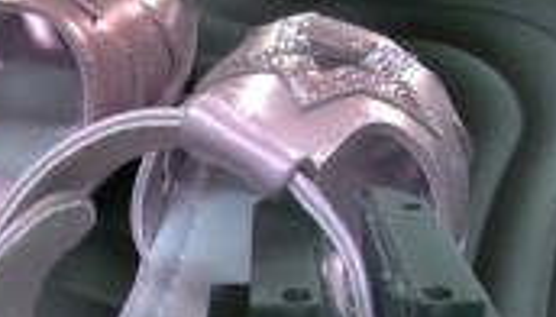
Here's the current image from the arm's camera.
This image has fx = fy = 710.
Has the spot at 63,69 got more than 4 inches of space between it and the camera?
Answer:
yes
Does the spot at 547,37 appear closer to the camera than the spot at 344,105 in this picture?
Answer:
no
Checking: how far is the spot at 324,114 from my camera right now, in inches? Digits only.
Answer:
5.0
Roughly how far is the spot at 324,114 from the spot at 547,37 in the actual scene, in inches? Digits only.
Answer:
5.4
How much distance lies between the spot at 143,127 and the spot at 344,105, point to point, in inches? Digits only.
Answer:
1.5
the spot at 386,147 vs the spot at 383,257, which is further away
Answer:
spot at 386,147
